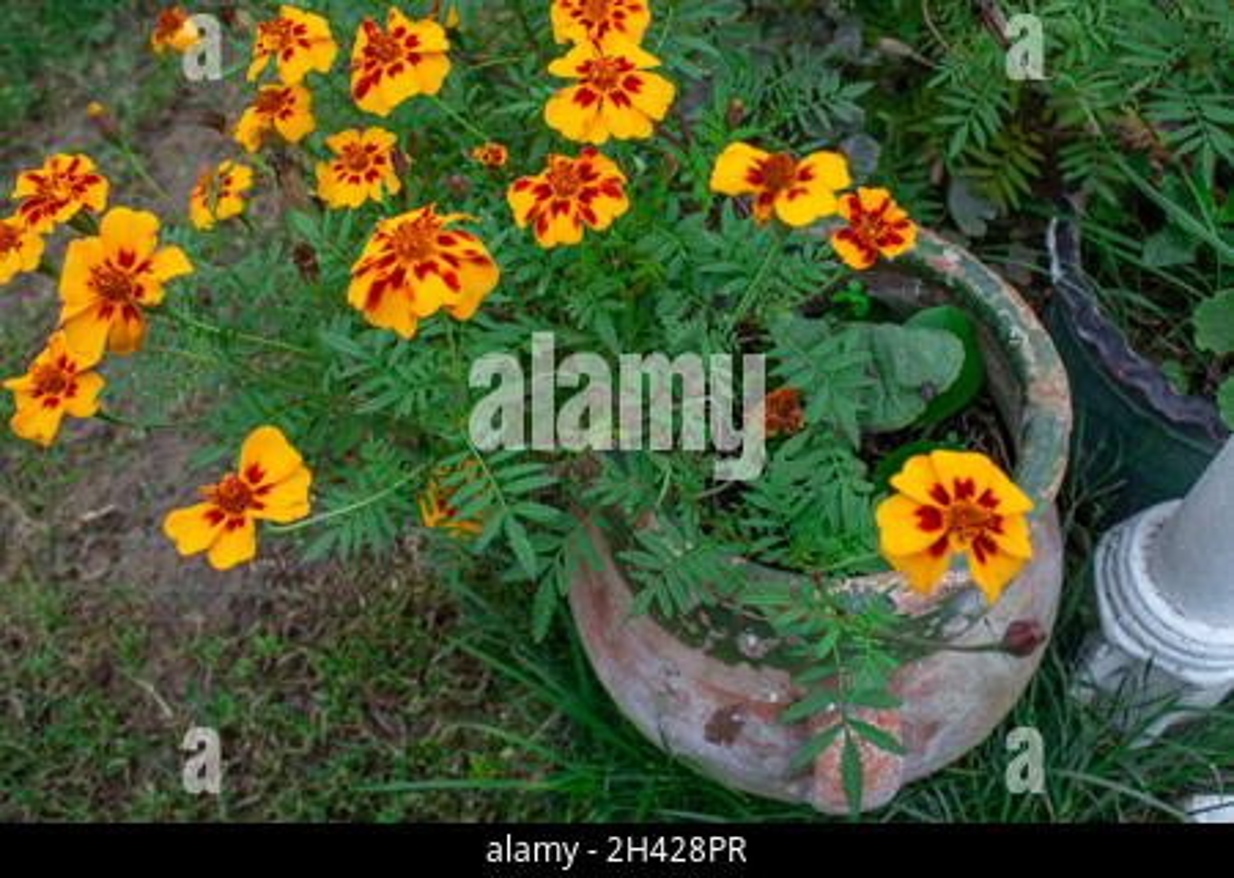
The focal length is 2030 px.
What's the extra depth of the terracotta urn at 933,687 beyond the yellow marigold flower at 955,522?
approximately 17.3 cm
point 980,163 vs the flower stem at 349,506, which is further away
point 980,163
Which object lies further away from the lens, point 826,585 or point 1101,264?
point 1101,264
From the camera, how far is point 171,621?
approximately 100.3 cm
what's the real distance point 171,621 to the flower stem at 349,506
approximately 33.8 cm
